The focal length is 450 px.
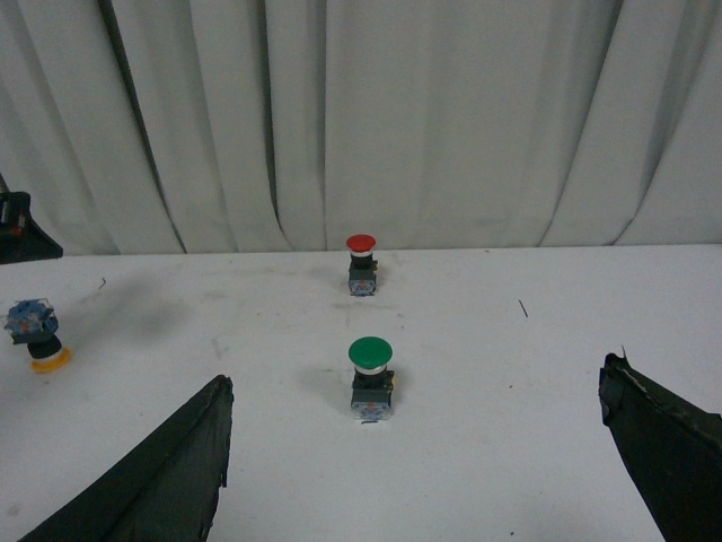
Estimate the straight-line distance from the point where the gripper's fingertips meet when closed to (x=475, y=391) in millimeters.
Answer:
372

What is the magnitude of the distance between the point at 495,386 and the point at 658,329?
229 millimetres

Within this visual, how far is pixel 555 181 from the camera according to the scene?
62.2cm

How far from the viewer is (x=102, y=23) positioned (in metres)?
0.53

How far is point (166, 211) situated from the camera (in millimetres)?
668

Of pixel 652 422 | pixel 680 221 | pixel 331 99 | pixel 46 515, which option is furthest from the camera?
pixel 680 221

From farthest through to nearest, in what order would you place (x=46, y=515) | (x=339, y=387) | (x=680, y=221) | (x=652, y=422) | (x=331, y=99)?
(x=680, y=221), (x=331, y=99), (x=339, y=387), (x=46, y=515), (x=652, y=422)

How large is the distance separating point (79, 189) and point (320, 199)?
1.168 feet

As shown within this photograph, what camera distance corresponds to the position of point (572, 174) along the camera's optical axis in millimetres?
605

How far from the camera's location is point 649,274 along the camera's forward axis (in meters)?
0.62

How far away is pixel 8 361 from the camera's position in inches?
19.94

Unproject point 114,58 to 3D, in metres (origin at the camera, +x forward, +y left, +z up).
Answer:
(0.553, 0.308, 0.271)

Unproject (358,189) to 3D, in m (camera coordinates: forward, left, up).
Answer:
(0.631, 0.005, 0.122)

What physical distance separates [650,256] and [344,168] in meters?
0.47

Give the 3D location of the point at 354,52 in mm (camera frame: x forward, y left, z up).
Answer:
(527, 8, 264)

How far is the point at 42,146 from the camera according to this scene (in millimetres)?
617

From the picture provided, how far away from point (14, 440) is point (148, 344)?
15.2cm

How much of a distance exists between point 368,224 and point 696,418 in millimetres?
601

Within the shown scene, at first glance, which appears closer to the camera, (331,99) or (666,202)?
(331,99)

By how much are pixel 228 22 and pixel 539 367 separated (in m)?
0.51

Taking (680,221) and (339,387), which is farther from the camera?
(680,221)

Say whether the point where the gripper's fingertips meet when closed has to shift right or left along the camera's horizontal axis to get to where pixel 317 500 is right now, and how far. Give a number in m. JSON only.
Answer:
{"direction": "left", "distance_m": 0.043}

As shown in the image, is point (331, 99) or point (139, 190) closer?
point (331, 99)

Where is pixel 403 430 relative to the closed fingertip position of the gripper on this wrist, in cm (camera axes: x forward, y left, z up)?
(30.7, -3.0, -11.8)

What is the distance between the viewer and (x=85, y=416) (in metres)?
0.43

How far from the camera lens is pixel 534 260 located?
664 millimetres

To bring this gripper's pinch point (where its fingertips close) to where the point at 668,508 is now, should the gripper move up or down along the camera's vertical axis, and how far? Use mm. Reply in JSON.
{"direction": "down", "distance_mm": 20}
